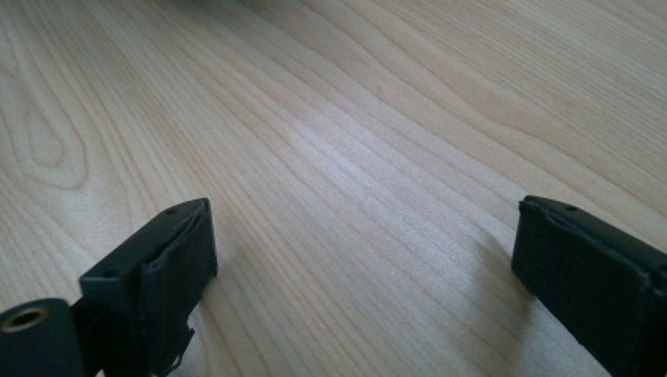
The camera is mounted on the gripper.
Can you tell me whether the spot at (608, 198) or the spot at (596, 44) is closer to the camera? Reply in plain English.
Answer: The spot at (608, 198) is closest.
